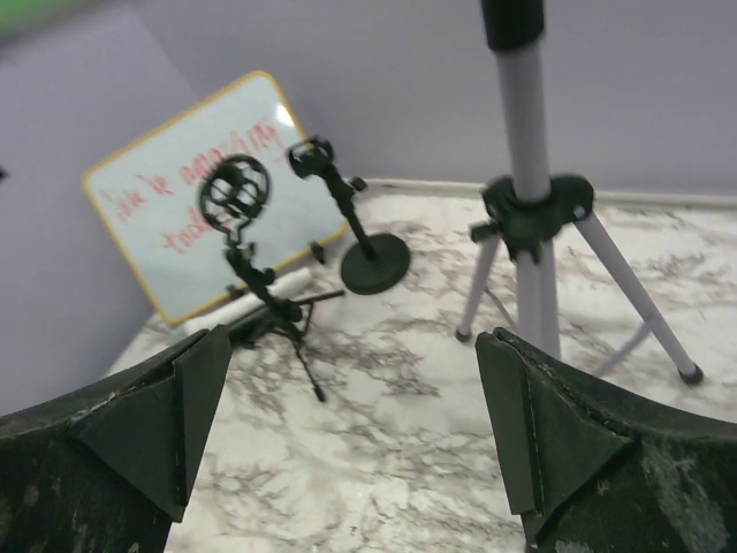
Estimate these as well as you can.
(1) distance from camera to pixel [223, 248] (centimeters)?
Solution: 71.9
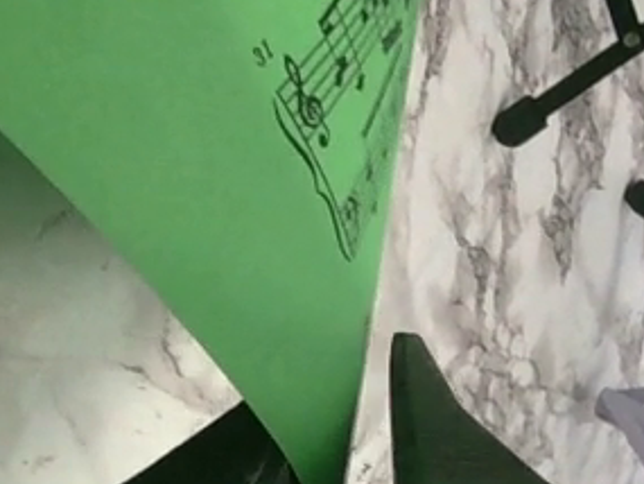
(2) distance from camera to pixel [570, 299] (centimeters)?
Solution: 50.5
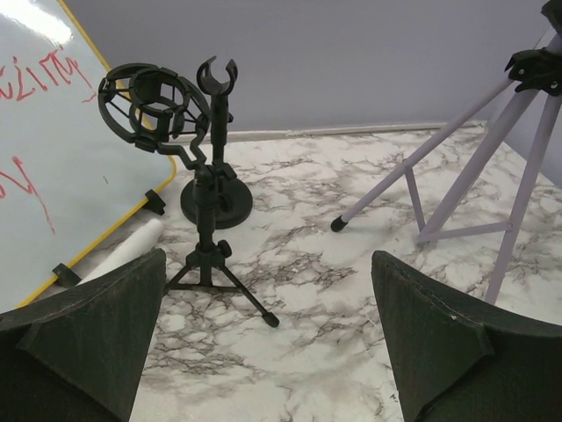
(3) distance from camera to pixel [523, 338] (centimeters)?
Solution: 5.7
